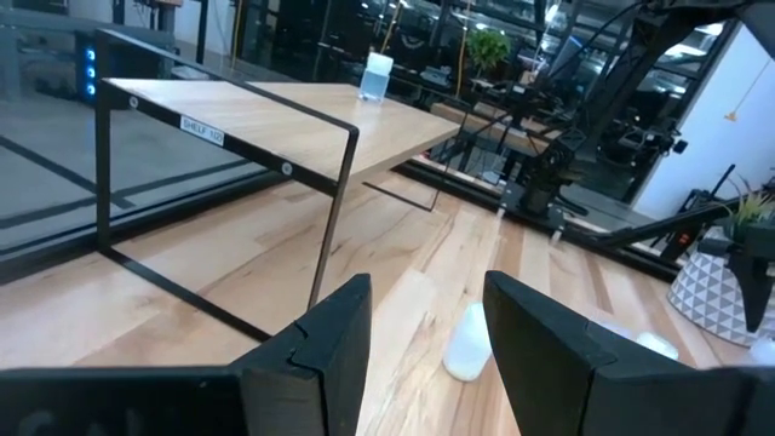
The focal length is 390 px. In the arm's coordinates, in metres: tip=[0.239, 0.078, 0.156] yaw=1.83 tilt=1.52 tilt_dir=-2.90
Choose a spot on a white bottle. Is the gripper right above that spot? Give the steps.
White bottle: pixel (469, 351)
Going straight down, the gripper lands: below the image
Gap right in the image ≈ 0.099 m
Gap up in the image ≈ 0.158 m
Image right, in the arm's axes = (cos(yaw), sin(yaw)) = (cos(1.83), sin(1.83)) = (-0.256, 0.967)
Image up, in the arm's axes = (-sin(yaw), cos(yaw)) = (-0.967, -0.256)
Move = gap right × image right + gap up × image up = 0.099 × (-0.256, 0.967) + 0.158 × (-0.967, -0.256) = (-0.178, 0.055) m
Target = tip + move = (0.239, 0.078) + (-0.178, 0.055) = (0.061, 0.133) m
Length of the move = √((-0.178)² + 0.055²) = 0.186 m
Lined up (within 0.02 m)? 0.186 ≥ 0.02, so no
